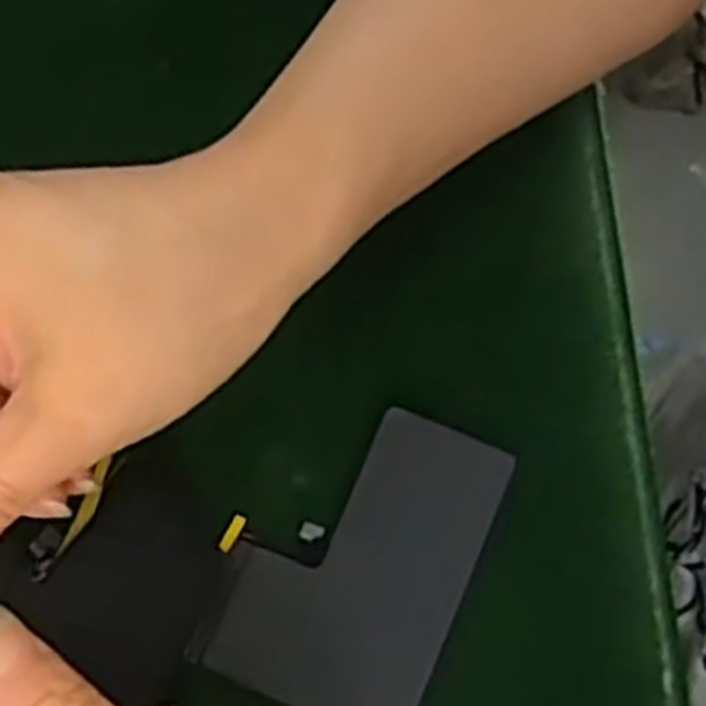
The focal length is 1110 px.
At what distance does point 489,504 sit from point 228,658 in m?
0.085

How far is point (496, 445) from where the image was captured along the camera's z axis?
318mm

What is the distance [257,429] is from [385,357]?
43 millimetres

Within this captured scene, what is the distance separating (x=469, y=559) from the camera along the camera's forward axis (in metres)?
0.311

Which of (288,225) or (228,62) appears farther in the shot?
(228,62)

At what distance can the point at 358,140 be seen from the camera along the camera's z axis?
24.7 centimetres

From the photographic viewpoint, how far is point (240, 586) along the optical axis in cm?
30.7

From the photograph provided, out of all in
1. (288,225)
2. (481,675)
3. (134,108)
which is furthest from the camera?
(134,108)

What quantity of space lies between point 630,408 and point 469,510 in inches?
2.22

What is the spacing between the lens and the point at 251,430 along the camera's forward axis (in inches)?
12.61

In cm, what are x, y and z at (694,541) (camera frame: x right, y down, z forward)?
(11.2, 6.2, 36.7)

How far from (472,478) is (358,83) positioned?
11.8 centimetres

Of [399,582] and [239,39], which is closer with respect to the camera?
[399,582]

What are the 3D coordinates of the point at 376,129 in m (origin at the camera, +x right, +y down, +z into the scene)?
(0.005, -0.049, 0.249)

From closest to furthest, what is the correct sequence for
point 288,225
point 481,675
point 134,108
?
point 288,225 → point 481,675 → point 134,108

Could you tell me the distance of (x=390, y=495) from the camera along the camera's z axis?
31.4 cm

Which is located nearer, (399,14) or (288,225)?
(288,225)

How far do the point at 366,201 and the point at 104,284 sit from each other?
2.62 inches

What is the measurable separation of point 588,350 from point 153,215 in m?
0.153

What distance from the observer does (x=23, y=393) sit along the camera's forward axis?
218 mm

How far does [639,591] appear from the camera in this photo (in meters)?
0.312

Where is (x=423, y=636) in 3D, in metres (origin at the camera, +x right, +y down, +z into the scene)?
(0.020, 0.079, 0.306)

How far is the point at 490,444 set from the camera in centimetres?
31.8
